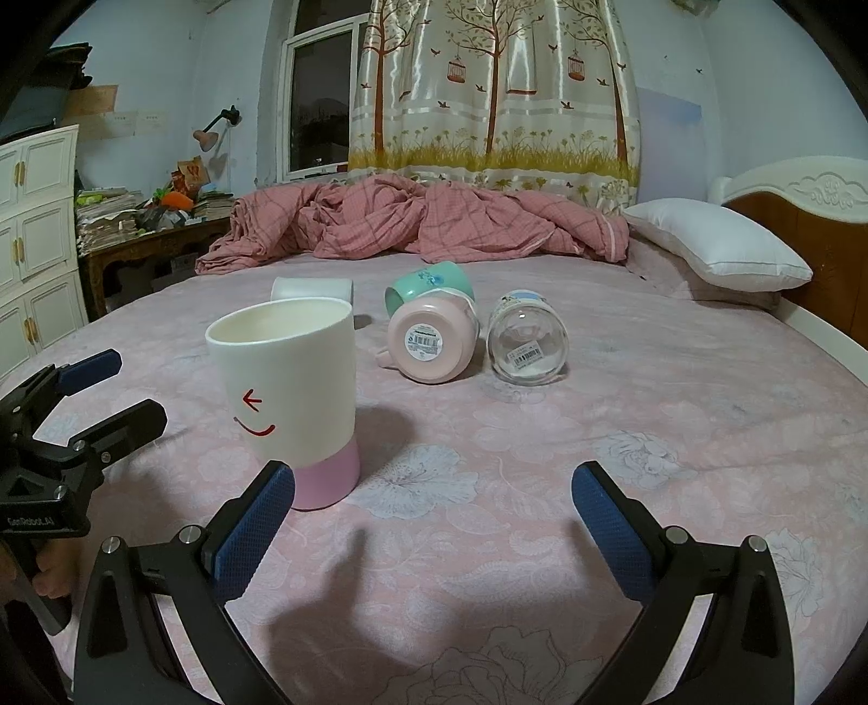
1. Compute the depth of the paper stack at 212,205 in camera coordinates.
51 inches
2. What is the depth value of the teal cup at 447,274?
16 inches
